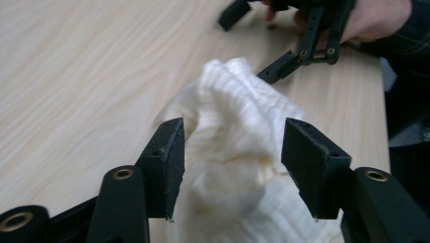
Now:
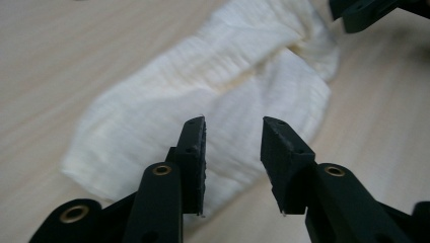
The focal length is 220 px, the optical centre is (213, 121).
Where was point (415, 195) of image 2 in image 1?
hidden
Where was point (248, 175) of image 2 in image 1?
hidden
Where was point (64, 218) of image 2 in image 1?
on the gripper
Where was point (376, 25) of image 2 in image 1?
[254, 15]
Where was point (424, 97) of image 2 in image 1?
[295, 77]
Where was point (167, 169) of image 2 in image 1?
on the gripper
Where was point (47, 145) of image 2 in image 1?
out of view
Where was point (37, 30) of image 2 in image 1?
out of view
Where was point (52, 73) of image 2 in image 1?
out of view
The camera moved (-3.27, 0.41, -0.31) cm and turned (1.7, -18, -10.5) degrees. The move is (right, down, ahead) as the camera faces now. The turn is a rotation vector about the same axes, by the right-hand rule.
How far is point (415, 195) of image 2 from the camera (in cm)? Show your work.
Match in image 1: hidden, so can't triangulate
Estimated depth ≈ 16.4 cm
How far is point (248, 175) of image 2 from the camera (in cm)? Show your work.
Match in image 1: hidden, so can't triangulate
Estimated depth ≈ 17.0 cm
